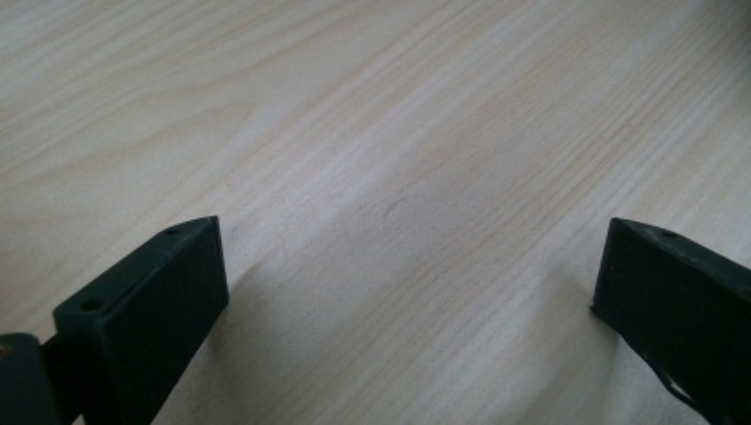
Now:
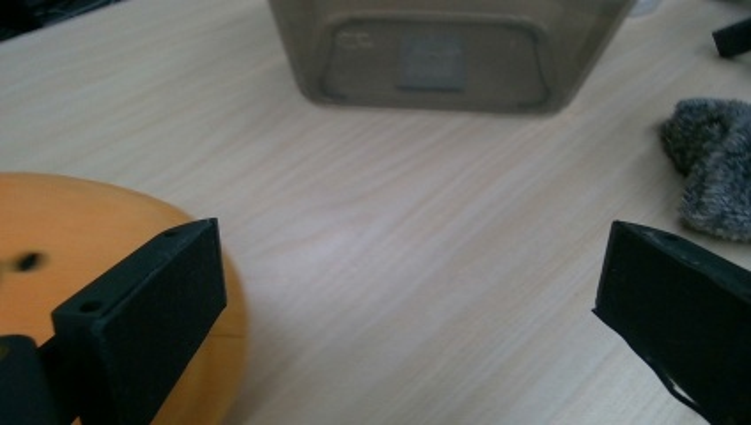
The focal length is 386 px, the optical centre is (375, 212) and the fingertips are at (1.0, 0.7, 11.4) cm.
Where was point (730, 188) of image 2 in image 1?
out of view
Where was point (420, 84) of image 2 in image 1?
out of view
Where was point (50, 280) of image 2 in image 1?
out of view
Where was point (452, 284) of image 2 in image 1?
[393, 215]
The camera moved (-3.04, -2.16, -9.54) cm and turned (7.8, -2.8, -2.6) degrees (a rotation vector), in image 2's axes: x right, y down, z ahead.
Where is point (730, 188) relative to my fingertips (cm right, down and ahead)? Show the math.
In image 1: out of view, so can't triangulate
Depth by eye: about 19.3 cm
Right of the camera: about 18.0 cm
Down from the camera: about -1.2 cm
From the fingertips = (right, down, depth) - fingertips = (18.0, -1.2, 19.3) - (1.0, 0.7, 11.4) = (17.0, -1.9, 7.9) cm
Between the fingers? no
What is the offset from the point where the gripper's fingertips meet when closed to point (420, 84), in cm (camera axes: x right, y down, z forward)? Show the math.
In image 1: out of view, so can't triangulate
Depth by eye: about 28.0 cm
Right of the camera = (x - centre x) * depth / focal length = (420 - 375) * 28.0 / 386 = 3.3 cm
Down from the camera = (y - centre y) * depth / focal length = (84 - 212) * 28.0 / 386 = -9.3 cm
From the fingertips = (right, down, depth) - fingertips = (3.3, -9.3, 28.0) - (1.0, 0.7, 11.4) = (2.3, -10.0, 16.6) cm
Between the fingers? no
